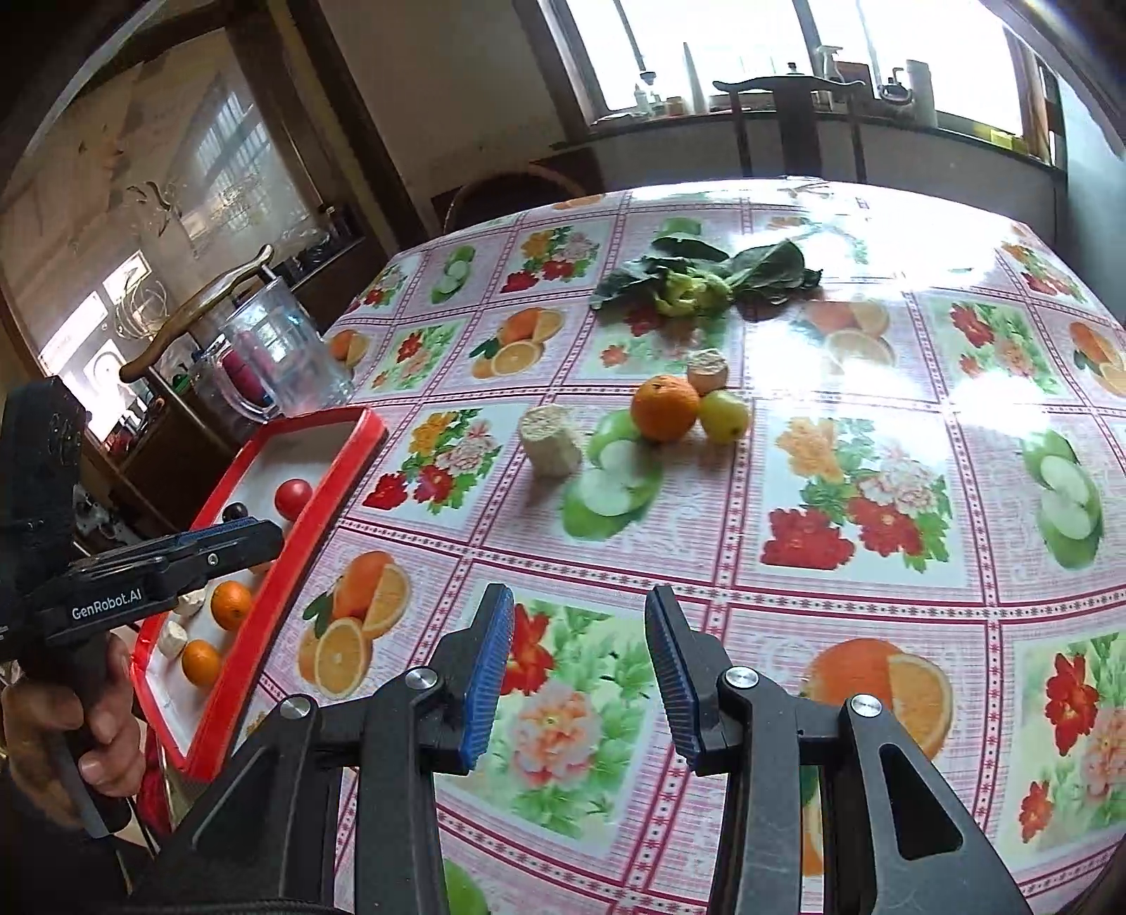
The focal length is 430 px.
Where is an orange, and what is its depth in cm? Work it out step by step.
Location: (666, 405)
Edges: (638, 429), (691, 386)
Size in the image = √((691 - 638)² + (429 - 386)²) = 68 px
Actual size ≈ 3.5 cm
Depth = focal length × actual size / size in the image = 430 × 3.5 / 68 = 22.1 cm
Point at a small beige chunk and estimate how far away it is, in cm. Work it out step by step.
Location: (553, 446)
Edges: (536, 406), (566, 475)
Size in the image = √((566 - 536)² + (475 - 406)²) = 75 px
Actual size ≈ 3.9 cm
Depth = focal length × actual size / size in the image = 430 × 3.9 / 75 = 22.4 cm
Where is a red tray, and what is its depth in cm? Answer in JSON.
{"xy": [255, 471], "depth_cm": 36.1}
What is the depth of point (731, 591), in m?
0.161
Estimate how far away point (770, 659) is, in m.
0.139
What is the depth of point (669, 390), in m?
0.207
